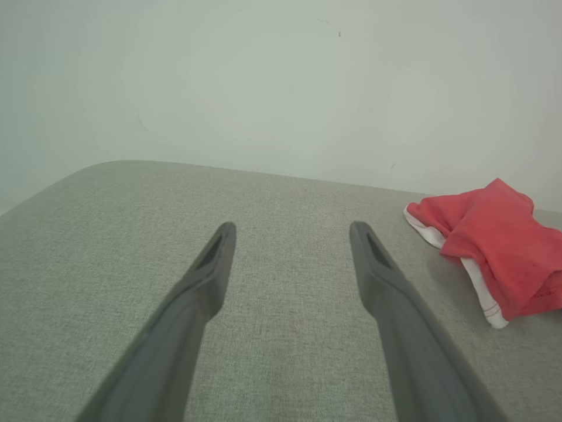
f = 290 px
Q1. In the actual world, the garment @ (505, 251) is how far from point (126, 32)?
A) 703 millimetres
B) 1012 millimetres
A1. A) 703 millimetres

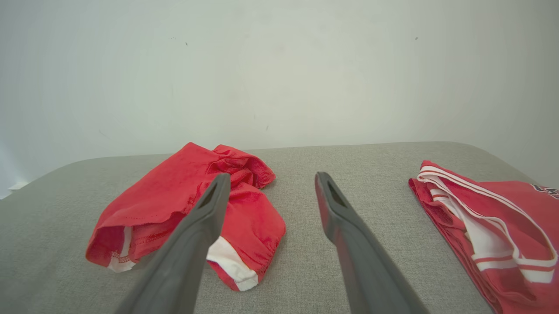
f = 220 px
Q2. In the actual world, point (100, 278) is how far from the garment @ (165, 192)?
A) 120 millimetres
B) 178 millimetres
C) 396 millimetres
D) 266 millimetres
A2. A) 120 millimetres

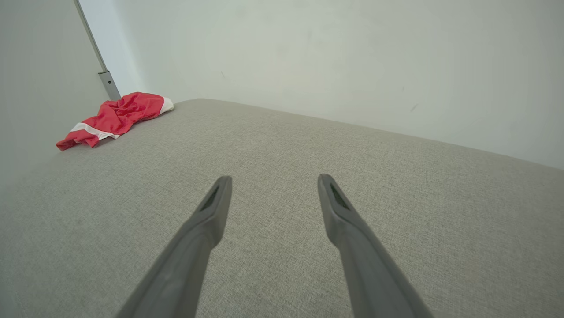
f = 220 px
Q3. In the actual world, point (84, 23) is how far from the garment @ (116, 118)?
A) 2782 millimetres
B) 1411 millimetres
C) 716 millimetres
D) 363 millimetres
A3. C) 716 millimetres

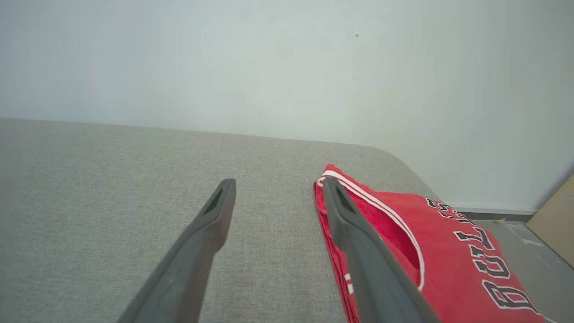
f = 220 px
Q4. In the actual world, point (97, 189) is how far from point (141, 93)?
A) 122 millimetres
B) 215 millimetres
C) 380 millimetres
A4. C) 380 millimetres

